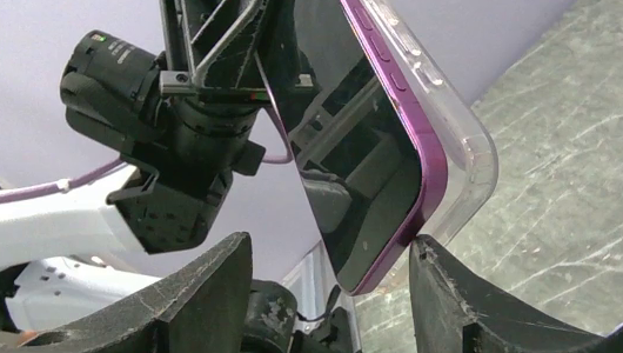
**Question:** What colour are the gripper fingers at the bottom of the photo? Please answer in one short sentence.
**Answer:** The gripper fingers are black.

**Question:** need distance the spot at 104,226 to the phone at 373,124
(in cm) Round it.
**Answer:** 32 centimetres

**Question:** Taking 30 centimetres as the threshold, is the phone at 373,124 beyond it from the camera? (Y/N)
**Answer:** N

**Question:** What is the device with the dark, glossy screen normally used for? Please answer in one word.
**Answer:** Communication

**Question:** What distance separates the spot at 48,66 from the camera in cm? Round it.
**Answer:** 72 centimetres

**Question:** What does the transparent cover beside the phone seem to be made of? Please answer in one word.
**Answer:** Plastic

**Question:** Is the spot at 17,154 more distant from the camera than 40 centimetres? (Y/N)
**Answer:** Y

